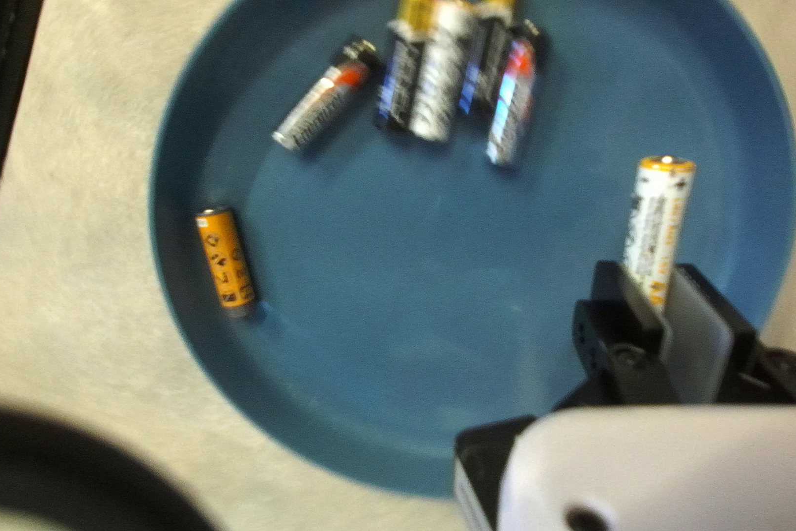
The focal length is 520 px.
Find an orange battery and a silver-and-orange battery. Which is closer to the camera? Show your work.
Orange battery: pixel (224, 261), depth ≈ 21.9 cm
Silver-and-orange battery: pixel (320, 103), depth ≈ 19.4 cm
Compare the depths: 19.4 < 21.9
Answer: silver-and-orange battery
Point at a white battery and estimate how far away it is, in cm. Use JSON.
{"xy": [658, 221], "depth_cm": 13.5}
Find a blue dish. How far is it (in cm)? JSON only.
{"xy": [397, 295], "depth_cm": 23.8}
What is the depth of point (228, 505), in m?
0.291
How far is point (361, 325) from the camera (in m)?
0.244
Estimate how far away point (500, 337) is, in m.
0.244
